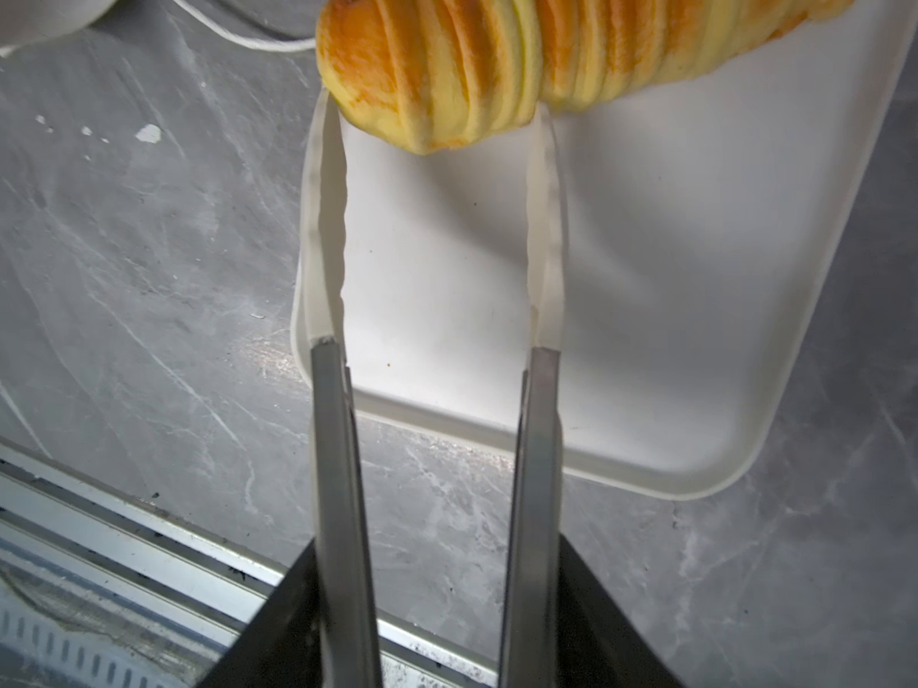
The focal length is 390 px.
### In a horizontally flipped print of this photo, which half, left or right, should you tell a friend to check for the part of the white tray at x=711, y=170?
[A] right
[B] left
B

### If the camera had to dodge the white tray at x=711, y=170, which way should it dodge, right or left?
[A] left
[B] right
A

